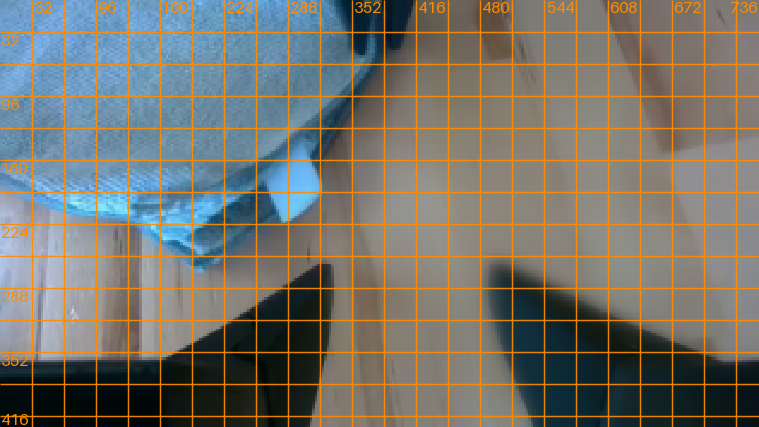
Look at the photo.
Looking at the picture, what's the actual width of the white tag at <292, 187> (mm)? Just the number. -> 20
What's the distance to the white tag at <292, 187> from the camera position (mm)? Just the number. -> 148
